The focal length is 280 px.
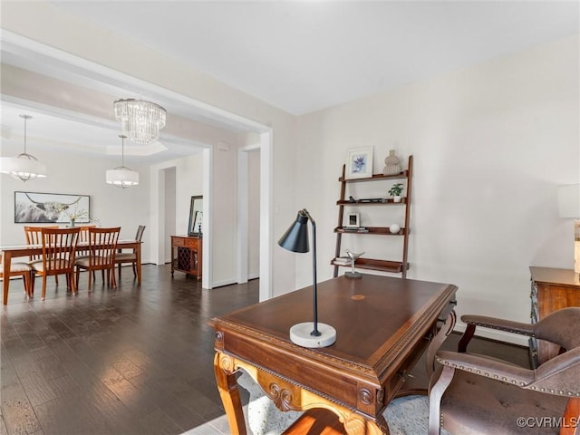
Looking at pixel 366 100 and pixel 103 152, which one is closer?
pixel 366 100

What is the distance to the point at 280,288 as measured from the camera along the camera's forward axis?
391 cm

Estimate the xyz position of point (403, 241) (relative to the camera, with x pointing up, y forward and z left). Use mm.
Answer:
(-269, 3193, -1275)

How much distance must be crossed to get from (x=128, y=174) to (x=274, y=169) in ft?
10.0

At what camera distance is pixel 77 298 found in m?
4.07

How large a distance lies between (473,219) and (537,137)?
0.87m

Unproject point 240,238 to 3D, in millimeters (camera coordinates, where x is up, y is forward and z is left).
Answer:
(-384, 5141, 891)

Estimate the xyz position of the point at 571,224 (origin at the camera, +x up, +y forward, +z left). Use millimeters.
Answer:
(-56, 2365, -2336)

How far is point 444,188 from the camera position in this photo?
2992 millimetres

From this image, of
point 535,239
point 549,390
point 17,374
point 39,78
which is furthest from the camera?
point 39,78

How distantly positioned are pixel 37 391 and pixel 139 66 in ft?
8.32

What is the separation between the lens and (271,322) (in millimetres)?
1213

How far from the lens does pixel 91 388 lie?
1.92 metres

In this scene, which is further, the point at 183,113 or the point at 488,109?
the point at 183,113

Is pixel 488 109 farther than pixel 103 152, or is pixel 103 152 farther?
pixel 103 152

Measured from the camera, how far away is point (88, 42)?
216cm

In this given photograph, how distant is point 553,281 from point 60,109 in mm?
4675

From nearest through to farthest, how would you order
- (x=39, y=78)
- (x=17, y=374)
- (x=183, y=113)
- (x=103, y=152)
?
1. (x=17, y=374)
2. (x=39, y=78)
3. (x=183, y=113)
4. (x=103, y=152)

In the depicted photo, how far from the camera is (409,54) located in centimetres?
263

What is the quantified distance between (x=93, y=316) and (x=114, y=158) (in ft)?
14.5

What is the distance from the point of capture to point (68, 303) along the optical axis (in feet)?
12.6

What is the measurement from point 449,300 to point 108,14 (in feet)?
9.90

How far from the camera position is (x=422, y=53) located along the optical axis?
8.59 feet
